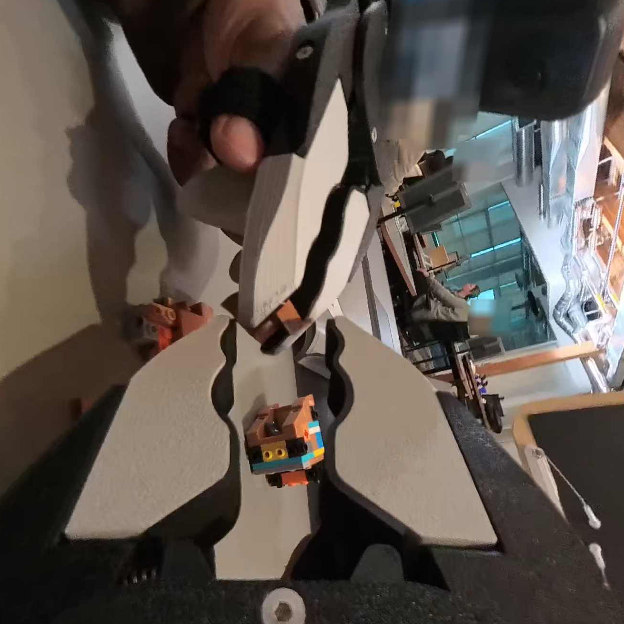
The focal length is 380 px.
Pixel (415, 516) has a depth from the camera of 6.5 cm.
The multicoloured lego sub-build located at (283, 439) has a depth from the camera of 20.2 cm.
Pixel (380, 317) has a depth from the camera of 66.8 cm.
